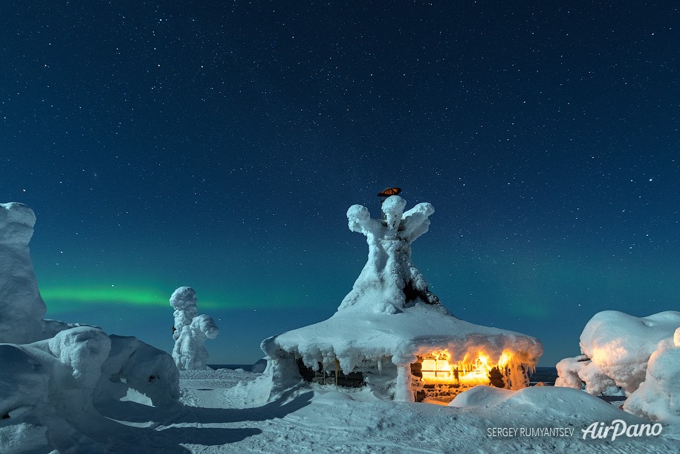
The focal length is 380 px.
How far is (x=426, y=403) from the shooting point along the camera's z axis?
10805 mm

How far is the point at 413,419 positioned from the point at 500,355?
7379 mm

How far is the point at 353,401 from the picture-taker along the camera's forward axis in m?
11.3

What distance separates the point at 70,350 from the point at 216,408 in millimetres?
5254

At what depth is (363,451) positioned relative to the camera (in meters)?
7.65

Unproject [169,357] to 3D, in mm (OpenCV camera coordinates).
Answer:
(-5157, 3935, 11445)

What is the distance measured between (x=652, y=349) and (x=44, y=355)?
51.9 feet

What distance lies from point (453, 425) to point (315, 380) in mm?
7914

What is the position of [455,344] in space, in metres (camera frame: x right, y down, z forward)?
(4.27, 4.33, 13.96)

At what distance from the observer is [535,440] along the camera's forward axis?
8.32 meters

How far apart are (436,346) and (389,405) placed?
12.8ft

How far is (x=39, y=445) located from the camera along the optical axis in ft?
21.0

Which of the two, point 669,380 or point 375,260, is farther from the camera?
point 375,260

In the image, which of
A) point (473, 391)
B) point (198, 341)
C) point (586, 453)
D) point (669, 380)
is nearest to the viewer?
point (586, 453)

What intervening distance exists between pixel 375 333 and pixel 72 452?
9457mm

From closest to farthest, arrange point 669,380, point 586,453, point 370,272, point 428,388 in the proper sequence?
point 586,453 → point 669,380 → point 428,388 → point 370,272

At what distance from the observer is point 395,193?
21.9 meters

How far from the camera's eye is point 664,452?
777cm

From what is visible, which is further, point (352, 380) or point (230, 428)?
point (352, 380)

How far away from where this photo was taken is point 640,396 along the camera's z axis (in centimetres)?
1024

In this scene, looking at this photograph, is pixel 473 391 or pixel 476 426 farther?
pixel 473 391

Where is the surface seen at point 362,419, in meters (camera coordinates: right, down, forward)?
(0.56, 4.80, 9.48)

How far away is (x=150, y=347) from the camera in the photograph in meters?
11.4
